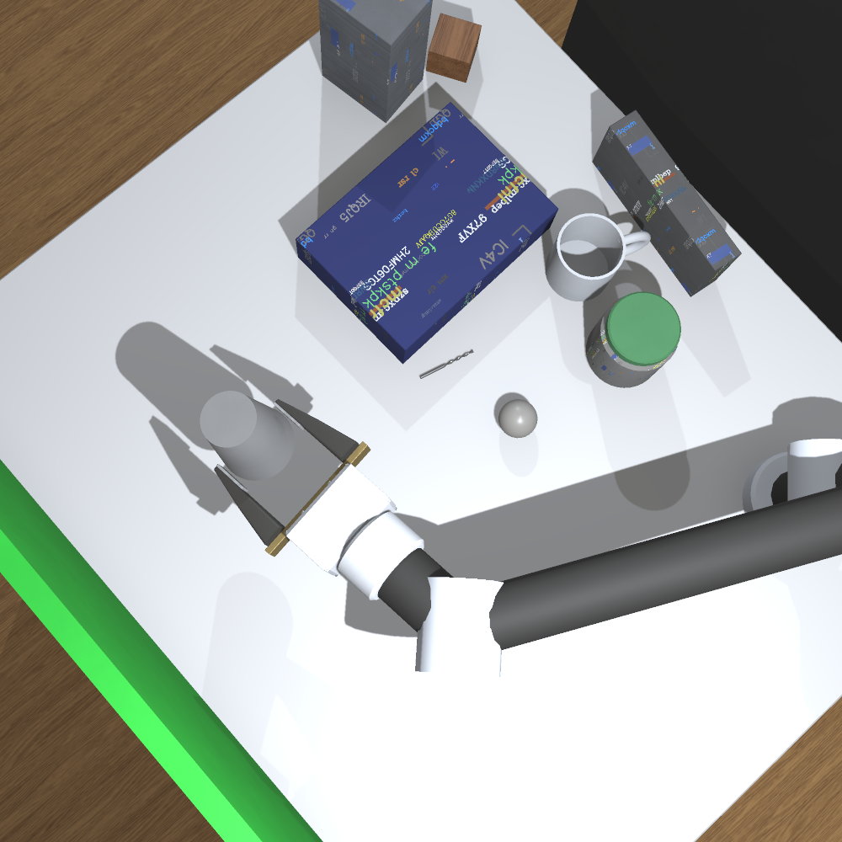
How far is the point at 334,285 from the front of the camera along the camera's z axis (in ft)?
4.089

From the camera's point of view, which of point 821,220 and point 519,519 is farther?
point 821,220

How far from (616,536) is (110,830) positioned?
3.728 ft

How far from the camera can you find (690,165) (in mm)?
2050

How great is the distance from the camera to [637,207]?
4.231 feet

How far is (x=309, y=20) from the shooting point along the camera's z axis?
2.251 meters

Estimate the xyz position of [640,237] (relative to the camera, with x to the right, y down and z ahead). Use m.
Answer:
(0.223, -0.187, 1.243)

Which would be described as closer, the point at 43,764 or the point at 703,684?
the point at 703,684

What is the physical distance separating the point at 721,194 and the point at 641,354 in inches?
37.45

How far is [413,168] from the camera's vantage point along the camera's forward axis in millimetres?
1251

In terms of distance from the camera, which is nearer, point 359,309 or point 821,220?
point 359,309

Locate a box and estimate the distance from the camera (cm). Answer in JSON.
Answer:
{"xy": [425, 231], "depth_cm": 123.9}

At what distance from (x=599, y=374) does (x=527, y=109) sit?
0.307 m

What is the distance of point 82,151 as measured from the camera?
2.178m

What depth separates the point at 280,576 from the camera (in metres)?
1.224

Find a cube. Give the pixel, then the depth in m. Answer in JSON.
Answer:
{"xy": [453, 47], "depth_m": 1.293}

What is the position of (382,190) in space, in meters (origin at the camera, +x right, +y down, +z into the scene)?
(-0.039, -0.235, 1.245)

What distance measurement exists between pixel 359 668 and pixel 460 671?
0.250 metres

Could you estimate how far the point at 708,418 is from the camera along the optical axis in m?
1.280
